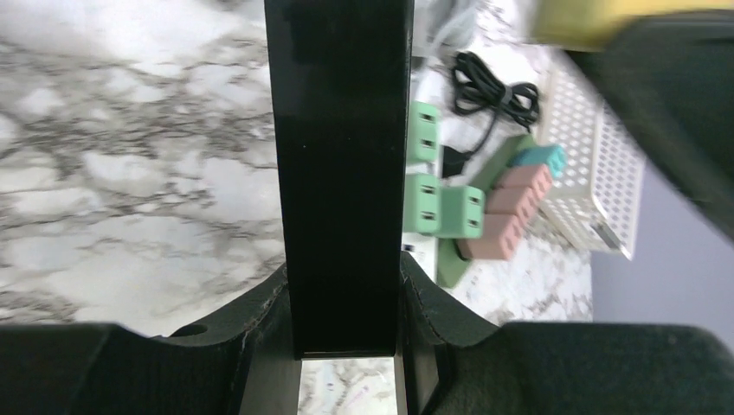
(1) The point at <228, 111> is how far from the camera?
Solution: 24.3 centimetres
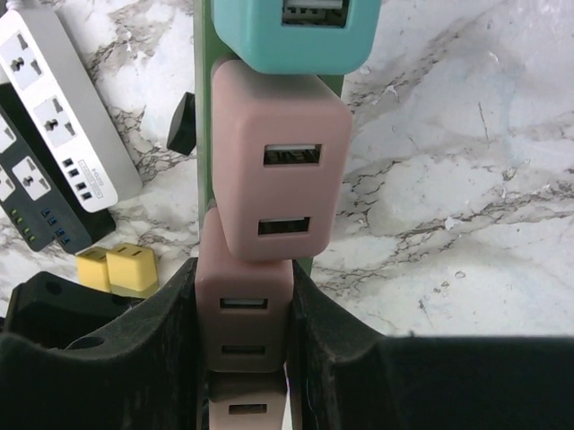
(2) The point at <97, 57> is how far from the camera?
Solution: 30.1 centimetres
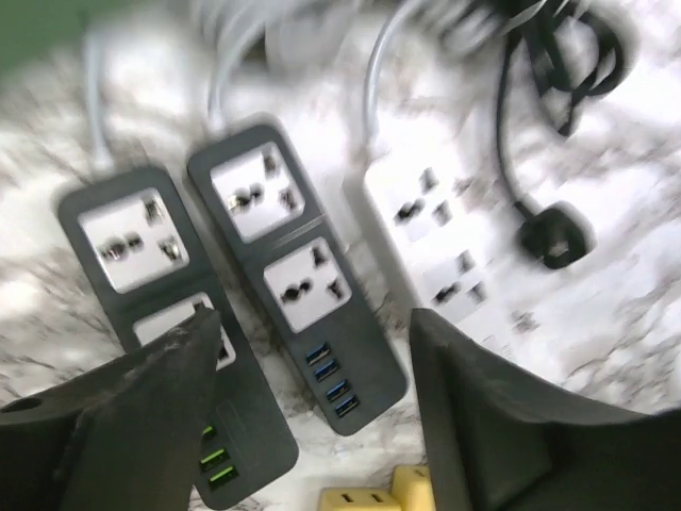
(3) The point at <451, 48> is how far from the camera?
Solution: 28.9 centimetres
